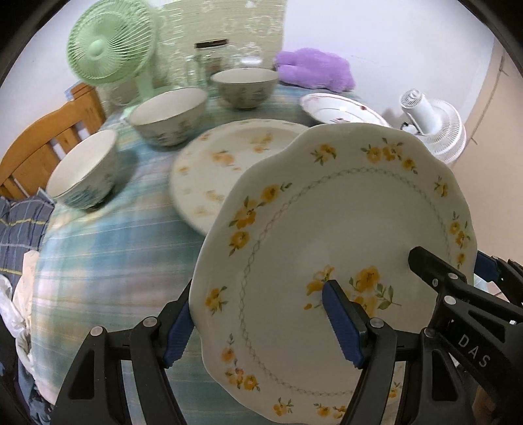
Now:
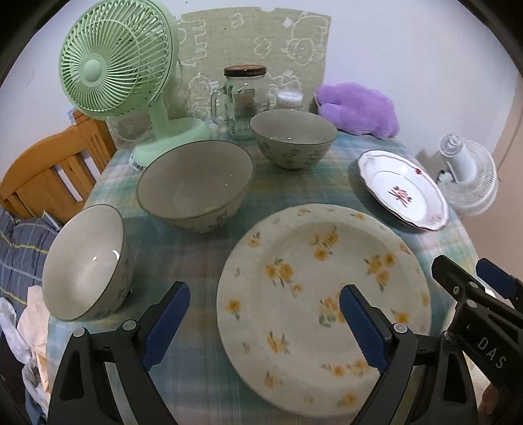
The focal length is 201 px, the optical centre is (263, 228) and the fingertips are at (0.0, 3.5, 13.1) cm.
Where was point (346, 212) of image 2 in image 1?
[279, 122]
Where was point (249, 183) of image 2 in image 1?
[202, 104]
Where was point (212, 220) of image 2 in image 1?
[177, 125]
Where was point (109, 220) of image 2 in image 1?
[105, 139]
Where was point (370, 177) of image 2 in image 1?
[313, 111]
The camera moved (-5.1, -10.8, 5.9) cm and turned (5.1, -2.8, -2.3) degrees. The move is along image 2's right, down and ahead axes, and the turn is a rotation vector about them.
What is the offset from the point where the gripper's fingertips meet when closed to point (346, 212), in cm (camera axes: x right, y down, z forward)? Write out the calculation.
Match in image 1: (279, 122)
Lens distortion: too large to triangulate
Estimated depth ≈ 21.0 cm
Right of the camera ≈ 9.2 cm
Down from the camera ≈ -1.7 cm
From the fingertips = (right, down, depth) - fingertips = (9.2, -1.7, 21.0) - (0.0, 3.5, 13.1) = (9.2, -5.2, 7.9) cm
Between the fingers? no
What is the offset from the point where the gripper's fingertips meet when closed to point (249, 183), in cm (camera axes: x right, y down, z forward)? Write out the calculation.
Match in image 1: (202, 104)
Lens distortion: too large to triangulate
Estimated depth ≈ 18.1 cm
Right of the camera = (x - centre x) × depth / focal length = (249 - 263) × 18.1 / 201 = -1.3 cm
Down from the camera = (y - centre y) × depth / focal length = (183 - 228) × 18.1 / 201 = -4.1 cm
From the fingertips = (right, down, depth) - fingertips = (-1.3, -4.1, 18.1) - (0.0, 3.5, 13.1) = (-1.3, -7.6, 5.0) cm
Between the fingers? no
